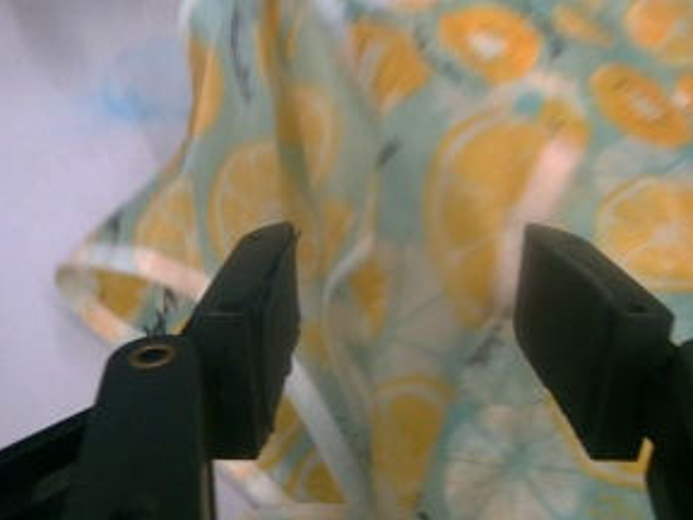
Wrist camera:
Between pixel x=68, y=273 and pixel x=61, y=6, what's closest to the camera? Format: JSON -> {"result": "pixel x=68, y=273"}
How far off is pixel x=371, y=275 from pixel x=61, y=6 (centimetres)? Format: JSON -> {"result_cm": 18.6}
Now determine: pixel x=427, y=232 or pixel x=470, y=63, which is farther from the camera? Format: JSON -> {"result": "pixel x=470, y=63"}
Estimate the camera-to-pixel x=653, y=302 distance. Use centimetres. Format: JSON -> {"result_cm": 7.5}
